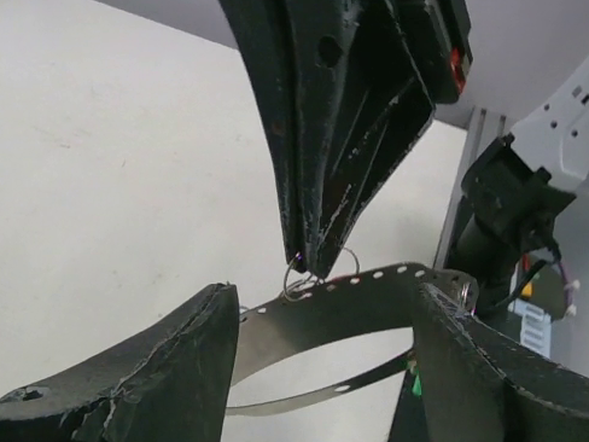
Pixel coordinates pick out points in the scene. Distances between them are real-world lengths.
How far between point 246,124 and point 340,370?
32.9 centimetres

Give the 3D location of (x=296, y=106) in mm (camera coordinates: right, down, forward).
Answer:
(1, -37, 171)

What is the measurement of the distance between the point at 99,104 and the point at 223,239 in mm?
248

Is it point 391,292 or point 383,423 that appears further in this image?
point 383,423

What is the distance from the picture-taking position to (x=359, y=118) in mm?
187

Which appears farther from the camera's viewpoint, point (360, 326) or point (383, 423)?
point (383, 423)

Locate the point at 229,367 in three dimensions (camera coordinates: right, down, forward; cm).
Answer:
(-1.7, 3.9, 14.2)

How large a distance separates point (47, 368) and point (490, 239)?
38.9cm

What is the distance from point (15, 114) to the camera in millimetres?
601

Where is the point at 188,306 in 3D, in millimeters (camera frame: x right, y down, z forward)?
(-25, 20, 124)

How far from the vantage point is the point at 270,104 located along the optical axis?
0.174 m

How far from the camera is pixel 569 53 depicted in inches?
25.94

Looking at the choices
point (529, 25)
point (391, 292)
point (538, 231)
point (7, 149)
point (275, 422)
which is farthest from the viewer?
point (529, 25)

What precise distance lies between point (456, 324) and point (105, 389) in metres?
0.068

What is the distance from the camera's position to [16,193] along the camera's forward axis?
1.720 ft

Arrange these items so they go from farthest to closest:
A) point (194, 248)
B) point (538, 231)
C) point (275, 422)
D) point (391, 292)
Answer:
point (194, 248) → point (538, 231) → point (275, 422) → point (391, 292)

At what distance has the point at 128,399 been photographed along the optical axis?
0.073m

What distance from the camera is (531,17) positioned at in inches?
25.56

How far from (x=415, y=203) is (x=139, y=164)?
0.307m

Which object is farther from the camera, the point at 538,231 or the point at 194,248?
the point at 194,248

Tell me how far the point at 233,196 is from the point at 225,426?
245mm

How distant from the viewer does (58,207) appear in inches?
20.49

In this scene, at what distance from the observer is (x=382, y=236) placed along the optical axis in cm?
55.4
